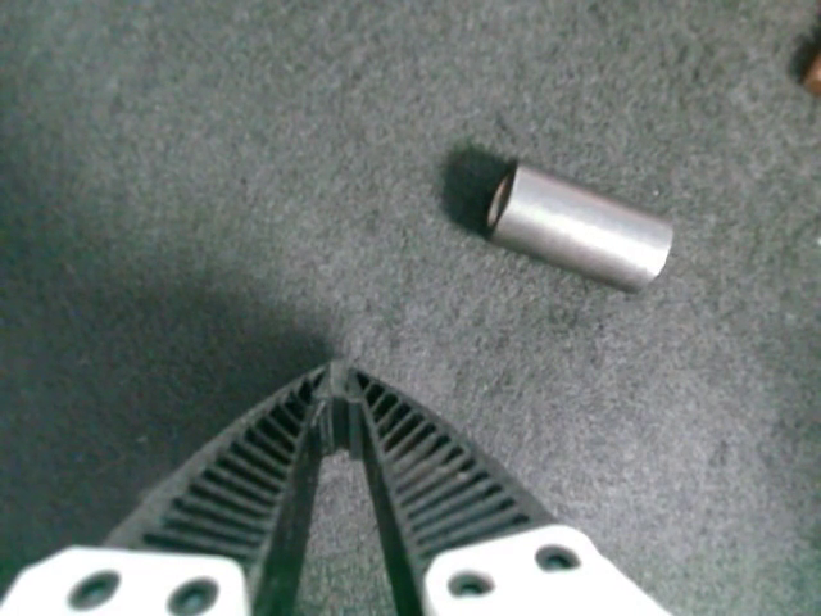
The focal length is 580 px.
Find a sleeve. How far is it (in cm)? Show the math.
Pixel: (580, 226)
Endpoints: (492, 197), (664, 265)
Size in pixels = √((664 - 492)² + (265 - 197)²) = 185 px
True size ≈ 3.7 cm
Depth = focal length × true size / size in pixels = 580 × 3.7 / 185 = 11.6 cm
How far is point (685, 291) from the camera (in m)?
0.13
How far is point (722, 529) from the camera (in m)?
0.13
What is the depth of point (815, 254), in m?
0.13
